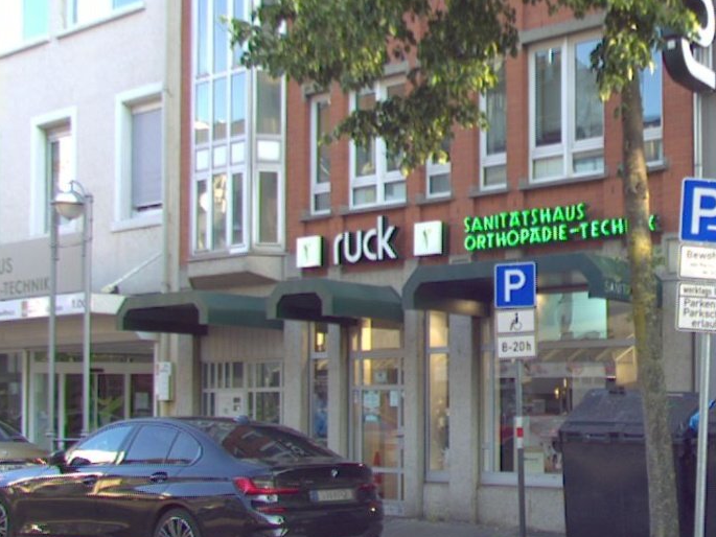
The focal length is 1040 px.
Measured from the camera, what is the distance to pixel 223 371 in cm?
1625

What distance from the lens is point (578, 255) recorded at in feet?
33.8

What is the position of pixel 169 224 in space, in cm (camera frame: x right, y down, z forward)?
(-284, -64, 1721)

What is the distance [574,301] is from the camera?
981 cm

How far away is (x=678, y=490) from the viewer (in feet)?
23.9

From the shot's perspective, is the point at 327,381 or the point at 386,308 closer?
the point at 386,308

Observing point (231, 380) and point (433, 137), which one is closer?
point (433, 137)

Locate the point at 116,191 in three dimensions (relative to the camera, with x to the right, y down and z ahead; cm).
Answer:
(-385, -118, 1835)

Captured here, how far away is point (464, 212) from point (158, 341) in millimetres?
6270

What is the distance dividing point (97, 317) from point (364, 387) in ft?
14.9

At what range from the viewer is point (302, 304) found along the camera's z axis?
13565 mm

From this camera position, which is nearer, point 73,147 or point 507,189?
point 507,189

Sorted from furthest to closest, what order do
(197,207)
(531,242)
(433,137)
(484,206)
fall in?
(197,207), (484,206), (531,242), (433,137)

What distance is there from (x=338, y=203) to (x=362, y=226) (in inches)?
21.2

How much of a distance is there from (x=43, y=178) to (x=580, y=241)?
11.6m

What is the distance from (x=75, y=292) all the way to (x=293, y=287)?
4883mm

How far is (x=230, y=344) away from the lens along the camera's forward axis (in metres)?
16.1

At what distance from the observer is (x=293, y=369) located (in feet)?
48.8

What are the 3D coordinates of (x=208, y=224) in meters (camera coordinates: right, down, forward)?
(-2.09, -0.60, 15.92)

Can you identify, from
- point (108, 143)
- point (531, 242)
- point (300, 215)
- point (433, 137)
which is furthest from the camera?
point (108, 143)

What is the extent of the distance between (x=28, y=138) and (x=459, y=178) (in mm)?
10062

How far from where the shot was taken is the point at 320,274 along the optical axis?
48.5ft

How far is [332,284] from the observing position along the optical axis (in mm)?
12940
